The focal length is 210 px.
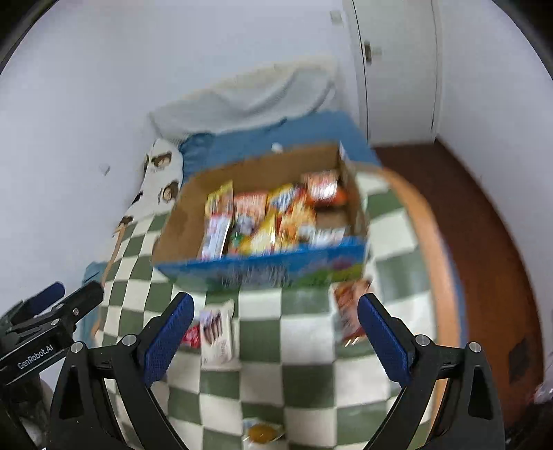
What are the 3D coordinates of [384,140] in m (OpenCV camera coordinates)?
(1.078, -0.899, 1.766)

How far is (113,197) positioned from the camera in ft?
3.370

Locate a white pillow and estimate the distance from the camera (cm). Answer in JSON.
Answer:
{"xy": [249, 97], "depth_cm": 138.3}

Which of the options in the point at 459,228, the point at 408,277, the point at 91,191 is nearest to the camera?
the point at 408,277

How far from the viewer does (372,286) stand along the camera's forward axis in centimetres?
30.5

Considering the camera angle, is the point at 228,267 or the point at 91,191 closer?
the point at 228,267

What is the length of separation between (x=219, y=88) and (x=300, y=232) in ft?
4.862

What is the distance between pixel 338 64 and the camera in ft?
3.971

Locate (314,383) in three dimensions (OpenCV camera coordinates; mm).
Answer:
(63, 228, 265)

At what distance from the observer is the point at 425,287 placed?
0.873 ft

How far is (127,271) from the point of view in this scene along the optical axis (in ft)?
1.623

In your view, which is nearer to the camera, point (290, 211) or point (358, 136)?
point (290, 211)

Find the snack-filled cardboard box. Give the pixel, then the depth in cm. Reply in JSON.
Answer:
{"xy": [262, 266], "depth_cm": 30.7}

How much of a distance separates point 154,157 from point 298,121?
3.519 feet

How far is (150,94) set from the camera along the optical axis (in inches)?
49.56

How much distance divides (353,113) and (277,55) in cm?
80.4

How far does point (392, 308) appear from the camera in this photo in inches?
10.92

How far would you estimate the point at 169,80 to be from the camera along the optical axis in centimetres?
122.0

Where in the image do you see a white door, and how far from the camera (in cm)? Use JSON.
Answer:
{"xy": [397, 69], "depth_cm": 116.6}

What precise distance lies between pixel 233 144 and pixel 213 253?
3.975 ft
